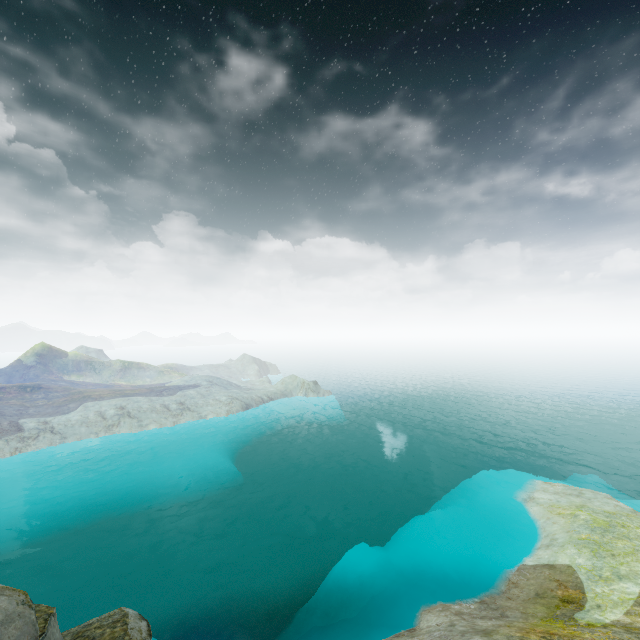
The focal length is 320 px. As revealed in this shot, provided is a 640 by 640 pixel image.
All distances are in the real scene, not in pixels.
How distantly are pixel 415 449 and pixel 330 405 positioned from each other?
17.6 meters

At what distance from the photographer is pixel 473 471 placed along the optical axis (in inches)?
2013

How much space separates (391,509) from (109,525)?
1170 inches

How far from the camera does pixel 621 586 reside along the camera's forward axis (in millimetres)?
13070

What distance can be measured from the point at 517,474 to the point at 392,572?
1587cm

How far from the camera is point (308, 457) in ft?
176

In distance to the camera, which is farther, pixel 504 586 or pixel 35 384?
pixel 35 384

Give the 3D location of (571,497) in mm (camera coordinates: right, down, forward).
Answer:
(17352, 12246, 22078)

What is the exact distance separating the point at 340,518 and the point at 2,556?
29.7 m

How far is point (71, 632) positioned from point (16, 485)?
2526 centimetres

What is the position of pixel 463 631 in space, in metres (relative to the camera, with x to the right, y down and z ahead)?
(4.80, 10.42, 10.70)

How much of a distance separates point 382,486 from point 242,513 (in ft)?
67.0

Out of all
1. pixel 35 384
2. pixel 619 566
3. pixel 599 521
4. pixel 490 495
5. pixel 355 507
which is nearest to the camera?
pixel 619 566

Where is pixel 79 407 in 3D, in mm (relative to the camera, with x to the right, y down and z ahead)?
(-30885, 11237, 41094)

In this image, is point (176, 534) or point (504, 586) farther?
point (176, 534)

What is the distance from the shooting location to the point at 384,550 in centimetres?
1988

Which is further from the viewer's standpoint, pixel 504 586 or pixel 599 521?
pixel 599 521

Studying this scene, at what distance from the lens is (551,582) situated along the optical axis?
46.5 feet

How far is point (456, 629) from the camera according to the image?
11016mm

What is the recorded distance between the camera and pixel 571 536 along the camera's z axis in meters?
17.1

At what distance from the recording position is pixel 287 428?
186 ft

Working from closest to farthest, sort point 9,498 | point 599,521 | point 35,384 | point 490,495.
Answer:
point 599,521 < point 490,495 < point 9,498 < point 35,384

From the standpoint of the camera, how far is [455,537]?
19.8m
